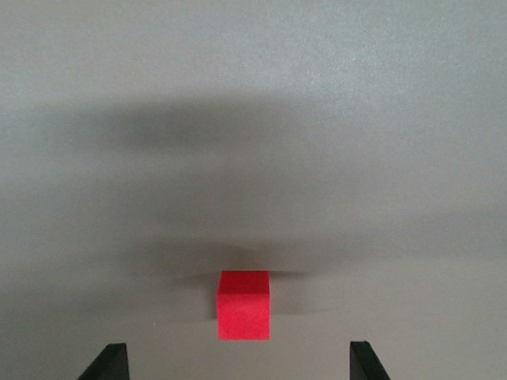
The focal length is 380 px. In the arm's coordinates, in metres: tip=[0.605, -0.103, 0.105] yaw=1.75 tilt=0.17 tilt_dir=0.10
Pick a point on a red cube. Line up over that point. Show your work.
Red cube: at (244, 294)
Where the gripper would land: (249, 250)
Error right in the picture ≈ -0.002 m
Error up in the picture ≈ -0.018 m
Picture right, in the arm's axes = (cos(yaw), sin(yaw)) = (cos(1.75), sin(1.75)) = (-0.178, 0.984)
Picture up, in the arm's axes = (-sin(yaw), cos(yaw)) = (-0.984, -0.178)
Move = error right × picture right + error up × picture up = -0.002 × (-0.178, 0.984) + (-0.018) × (-0.984, -0.178) = (0.018, 0.001) m
New position = tip + move = (0.605, -0.103) + (0.018, 0.001) = (0.623, -0.102) m
Length of the move = √(0.018² + 0.001²) = 0.018 m
Lined up before moving (within 0.02 m)? 0.018 < 0.02, so yes
